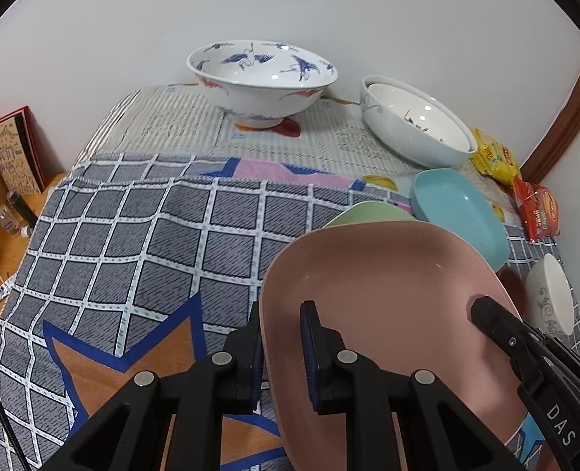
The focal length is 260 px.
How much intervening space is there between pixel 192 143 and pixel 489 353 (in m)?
0.330

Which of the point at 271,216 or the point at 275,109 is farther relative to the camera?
the point at 275,109

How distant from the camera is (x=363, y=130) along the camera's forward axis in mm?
350

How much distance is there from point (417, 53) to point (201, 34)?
0.357 meters

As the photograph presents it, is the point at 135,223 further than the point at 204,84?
No

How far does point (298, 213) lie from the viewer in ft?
0.718

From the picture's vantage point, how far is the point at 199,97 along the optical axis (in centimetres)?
32.1

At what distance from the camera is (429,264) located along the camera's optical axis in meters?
0.150

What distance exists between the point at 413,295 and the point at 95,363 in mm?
205

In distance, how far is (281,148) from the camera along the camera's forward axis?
11.07 inches

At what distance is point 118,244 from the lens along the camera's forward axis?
0.167m

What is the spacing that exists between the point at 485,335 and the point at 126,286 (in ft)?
0.773

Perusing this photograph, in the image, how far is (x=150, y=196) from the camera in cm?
20.2

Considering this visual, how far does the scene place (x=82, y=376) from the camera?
10.2cm

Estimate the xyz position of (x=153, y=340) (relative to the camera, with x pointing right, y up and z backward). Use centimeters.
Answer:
(-8.4, -6.5, -13.2)

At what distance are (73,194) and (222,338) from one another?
0.702 feet

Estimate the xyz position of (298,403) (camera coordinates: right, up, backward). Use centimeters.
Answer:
(0.4, -7.5, -9.7)

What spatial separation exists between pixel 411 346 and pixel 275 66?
15.03 inches

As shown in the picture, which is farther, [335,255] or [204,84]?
[204,84]

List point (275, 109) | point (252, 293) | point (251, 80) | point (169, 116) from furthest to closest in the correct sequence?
point (251, 80) > point (169, 116) > point (275, 109) > point (252, 293)

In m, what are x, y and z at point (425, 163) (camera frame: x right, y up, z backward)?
(0.179, 0.096, -0.294)

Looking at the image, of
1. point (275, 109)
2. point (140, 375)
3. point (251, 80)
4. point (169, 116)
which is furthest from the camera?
point (251, 80)

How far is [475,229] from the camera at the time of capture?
27.0cm
